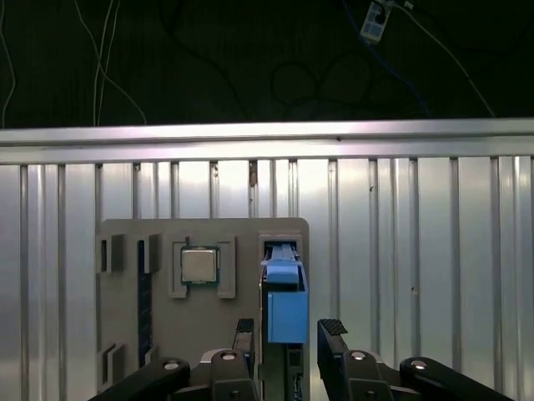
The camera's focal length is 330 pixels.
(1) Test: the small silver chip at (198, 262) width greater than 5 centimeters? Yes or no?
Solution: No.
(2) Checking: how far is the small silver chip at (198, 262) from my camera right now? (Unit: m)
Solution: It's 0.312 meters away.
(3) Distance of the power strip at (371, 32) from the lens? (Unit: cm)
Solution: That's 114.5 centimeters.
